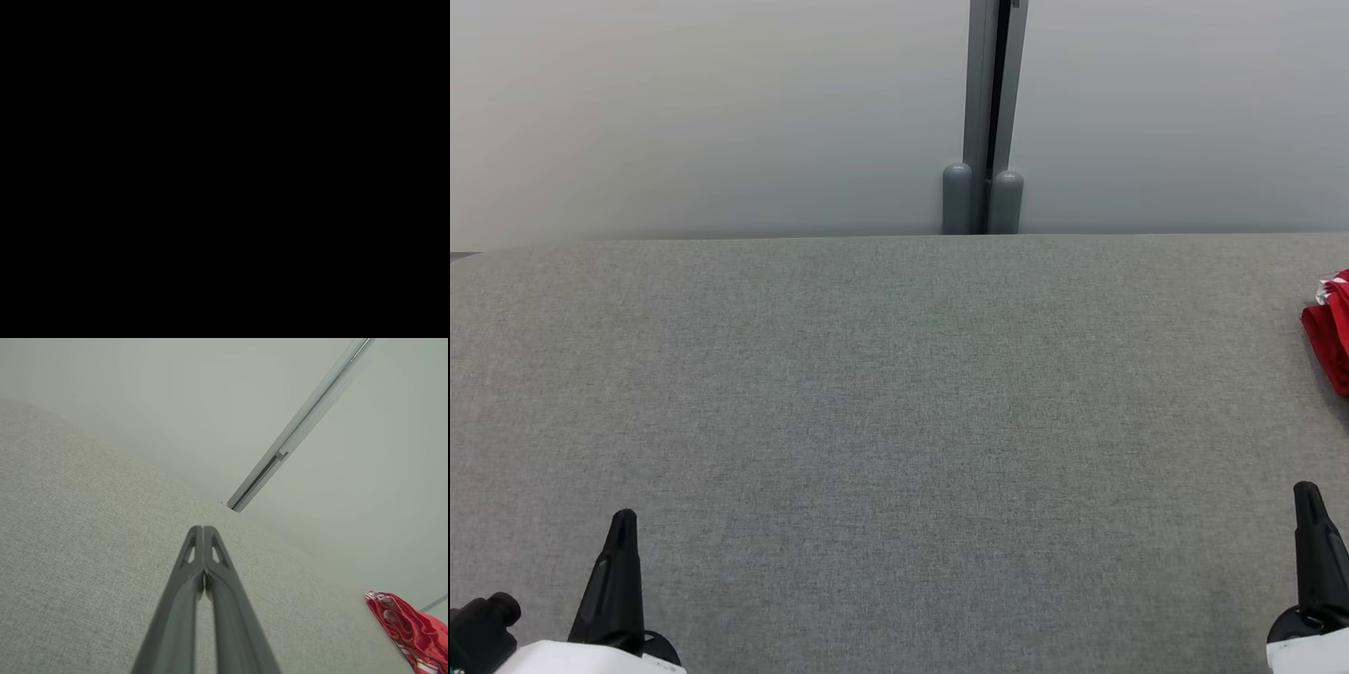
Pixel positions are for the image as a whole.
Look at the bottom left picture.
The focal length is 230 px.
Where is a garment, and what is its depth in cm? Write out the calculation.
Location: (416, 632)
Edge pixels: (398, 646), (437, 619)
Span in the image = sqrt((437 - 398)^2 + (646 - 619)^2) = 47 px
True span ≈ 9.3 cm
Depth = focal length * true span / span in the image = 230 * 9.3 / 47 = 45.5 cm
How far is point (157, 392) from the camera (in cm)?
67.6
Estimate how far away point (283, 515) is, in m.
0.866
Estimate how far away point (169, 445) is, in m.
0.759
